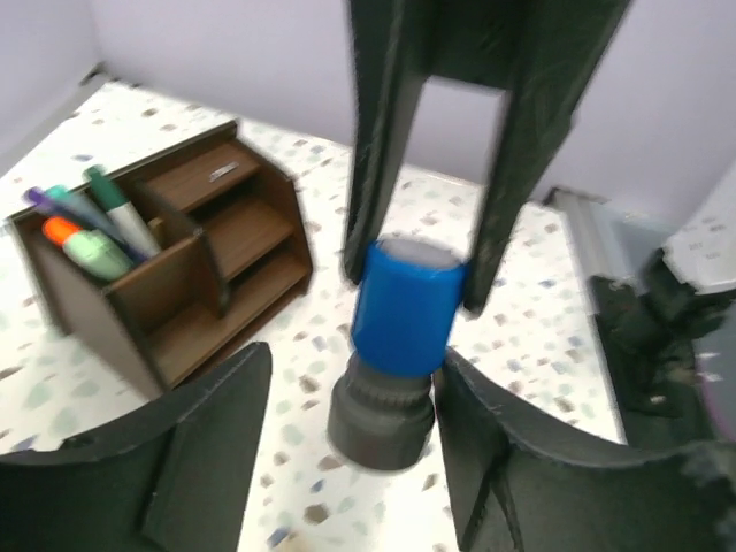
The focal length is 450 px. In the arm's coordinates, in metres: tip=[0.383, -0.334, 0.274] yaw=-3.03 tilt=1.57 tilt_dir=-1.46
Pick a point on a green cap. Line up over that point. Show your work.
Green cap: at (106, 190)
Going straight down, the gripper lands at: (350, 353)
Gap right in the image ≈ -0.159 m
Gap up in the image ≈ 0.175 m
Image right, in the arm's axes = (cos(yaw), sin(yaw)) = (cos(-3.03), sin(-3.03)) = (-0.994, -0.111)
Image up, in the arm's axes = (-sin(yaw), cos(yaw)) = (0.111, -0.994)
Move = gap right × image right + gap up × image up = -0.159 × (-0.994, -0.111) + 0.175 × (0.111, -0.994) = (0.177, -0.156) m
Goal = tip + move = (0.383, -0.334) + (0.177, -0.156) = (0.560, -0.490) m
Length of the move = √(0.177² + (-0.156)²) = 0.236 m
Lined up before moving (within 0.02 m)? 0.236 ≥ 0.02, so no
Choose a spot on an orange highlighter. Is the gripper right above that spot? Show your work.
Orange highlighter: at (87, 247)
Going straight down, the gripper lands at: (350, 353)
Gap right in the image ≈ -0.145 m
Gap up in the image ≈ 0.113 m
Image right, in the arm's axes = (cos(yaw), sin(yaw)) = (cos(-3.03), sin(-3.03)) = (-0.994, -0.111)
Image up, in the arm's axes = (-sin(yaw), cos(yaw)) = (0.111, -0.994)
Move = gap right × image right + gap up × image up = -0.145 × (-0.994, -0.111) + 0.113 × (0.111, -0.994) = (0.157, -0.096) m
Goal = tip + move = (0.383, -0.334) + (0.157, -0.096) = (0.540, -0.430) m
Length of the move = √(0.157² + (-0.096)²) = 0.184 m
Lined up (within 0.02 m)? 0.184 ≥ 0.02, so no
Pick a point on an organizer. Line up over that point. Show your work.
Organizer: at (219, 206)
Going straight down, the gripper lands at: (350, 353)
Gap right in the image ≈ -0.096 m
Gap up in the image ≈ 0.236 m
Image right, in the arm's axes = (cos(yaw), sin(yaw)) = (cos(-3.03), sin(-3.03)) = (-0.994, -0.111)
Image up, in the arm's axes = (-sin(yaw), cos(yaw)) = (0.111, -0.994)
Move = gap right × image right + gap up × image up = -0.096 × (-0.994, -0.111) + 0.236 × (0.111, -0.994) = (0.122, -0.224) m
Goal = tip + move = (0.383, -0.334) + (0.122, -0.224) = (0.505, -0.558) m
Length of the move = √(0.122² + (-0.224)²) = 0.255 m
Lined up before moving (within 0.02 m)? 0.255 ≥ 0.02, so no
